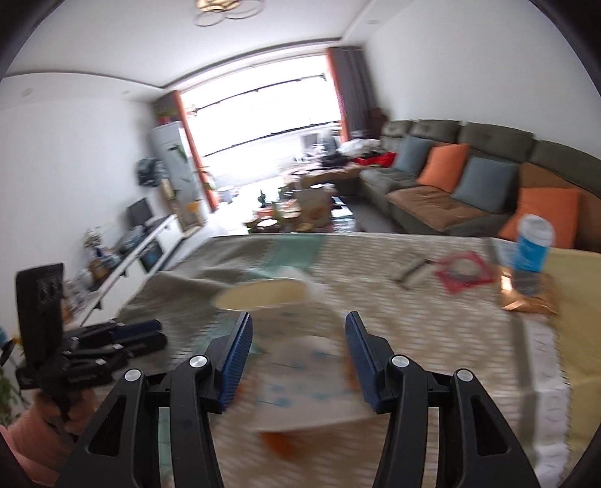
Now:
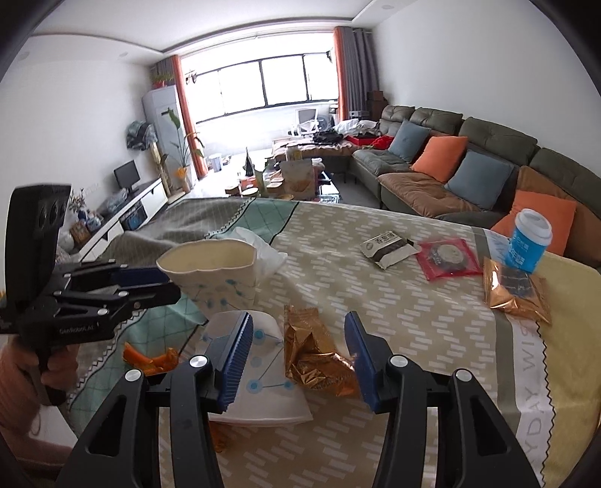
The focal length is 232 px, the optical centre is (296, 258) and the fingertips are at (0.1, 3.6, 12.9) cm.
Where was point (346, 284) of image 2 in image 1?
[379, 305]
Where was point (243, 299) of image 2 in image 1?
[294, 328]
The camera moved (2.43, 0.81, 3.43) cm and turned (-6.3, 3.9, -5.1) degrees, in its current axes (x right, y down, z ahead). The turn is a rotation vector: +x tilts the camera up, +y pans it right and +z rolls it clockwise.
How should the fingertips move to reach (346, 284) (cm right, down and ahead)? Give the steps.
Match in image 1: (379, 305)
Lens distortion: too large to triangulate
Depth by eye: about 22.7 cm
Right of the camera = (x - centre x) * depth / focal length = (346 - 296) * 22.7 / 232 = 4.9 cm
Down from the camera = (y - centre y) * depth / focal length = (284 - 258) * 22.7 / 232 = 2.5 cm
From the fingertips = (right, down, depth) - fingertips = (4.9, 2.5, 22.7) - (0.1, 3.6, 12.9) = (4.8, -1.1, 9.8) cm
If I closed now, would that point be between the fingertips? no
